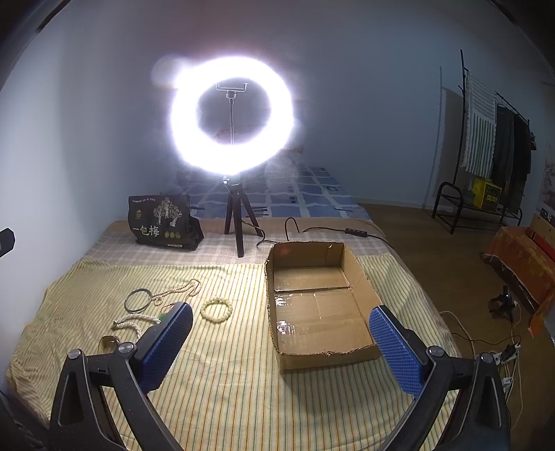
How far into the scene is the spot at column 407, row 154, counting from the camera?
=> 1594 millimeters
Let me know the depth of the spot at column 265, row 119.
=> 411 millimeters
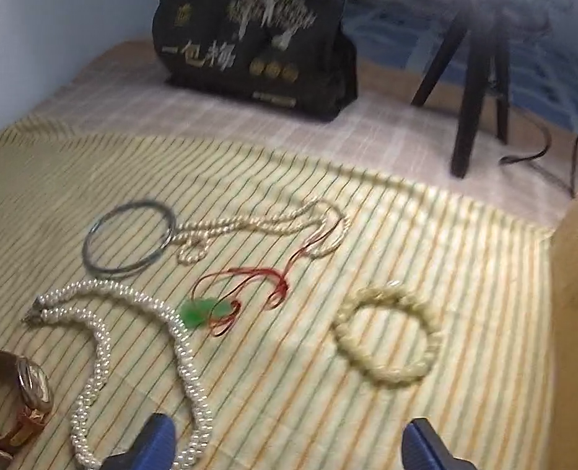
How far into the scene is the spot at column 2, row 116, counting from the camera?
=> 403 millimeters
Let me know the depth of the spot at column 529, row 312.
=> 203 millimeters
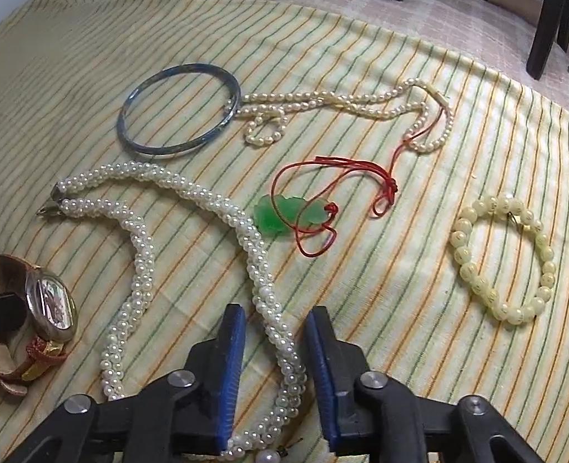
How far into the scene is the spot at column 253, row 279, counting from the camera?
=> 127 millimeters
Let me know the depth of the spot at column 537, row 79.
=> 194 millimeters
